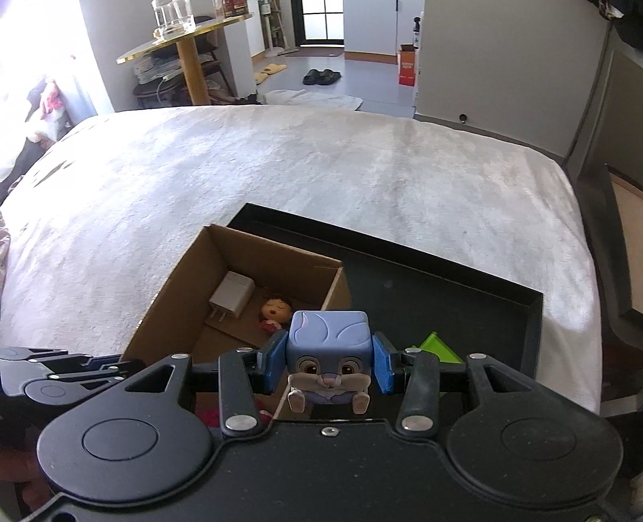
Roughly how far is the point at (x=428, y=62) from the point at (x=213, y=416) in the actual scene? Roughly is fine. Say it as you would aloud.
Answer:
One hundred fifty-five centimetres.
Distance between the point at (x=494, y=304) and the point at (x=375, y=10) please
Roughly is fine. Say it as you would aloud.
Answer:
Two hundred sixty-three centimetres.
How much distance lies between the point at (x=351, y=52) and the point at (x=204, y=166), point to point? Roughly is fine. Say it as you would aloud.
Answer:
Two hundred forty-four centimetres.
